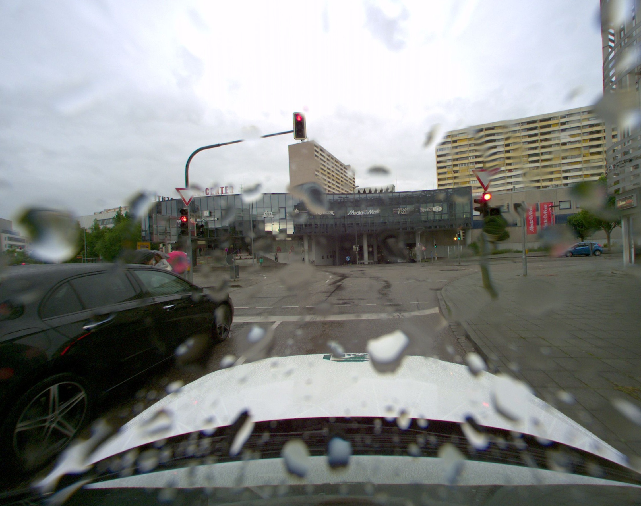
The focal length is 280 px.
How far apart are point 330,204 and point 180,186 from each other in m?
38.5

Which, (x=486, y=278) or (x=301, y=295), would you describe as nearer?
(x=301, y=295)

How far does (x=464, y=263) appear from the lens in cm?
2376

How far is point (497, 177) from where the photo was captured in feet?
27.4

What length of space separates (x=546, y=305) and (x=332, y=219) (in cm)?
4385

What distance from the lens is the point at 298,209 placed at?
47619 mm

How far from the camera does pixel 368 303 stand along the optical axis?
23.9 feet

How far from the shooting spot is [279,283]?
13.9m

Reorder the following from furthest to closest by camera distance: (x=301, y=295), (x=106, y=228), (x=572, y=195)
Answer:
(x=106, y=228), (x=572, y=195), (x=301, y=295)

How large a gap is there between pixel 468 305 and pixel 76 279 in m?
6.99

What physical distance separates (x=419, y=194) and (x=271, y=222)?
87.2 ft

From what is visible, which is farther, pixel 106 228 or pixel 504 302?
pixel 106 228

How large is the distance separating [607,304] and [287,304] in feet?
24.0

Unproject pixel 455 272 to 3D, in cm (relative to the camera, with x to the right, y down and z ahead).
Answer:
(773, 111, 1516)

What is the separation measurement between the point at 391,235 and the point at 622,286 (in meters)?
52.3

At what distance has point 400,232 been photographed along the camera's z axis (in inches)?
2276

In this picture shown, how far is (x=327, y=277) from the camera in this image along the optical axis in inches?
652

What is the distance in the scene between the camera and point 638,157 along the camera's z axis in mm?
9096

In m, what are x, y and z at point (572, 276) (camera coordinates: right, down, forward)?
(9.91, 0.91, 10.06)

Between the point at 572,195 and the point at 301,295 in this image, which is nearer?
the point at 301,295

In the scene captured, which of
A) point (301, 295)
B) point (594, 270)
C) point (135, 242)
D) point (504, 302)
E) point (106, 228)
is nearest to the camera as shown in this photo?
point (504, 302)

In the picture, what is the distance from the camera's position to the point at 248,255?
48.4 m

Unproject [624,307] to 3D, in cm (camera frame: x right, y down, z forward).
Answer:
(600, 106, 498)
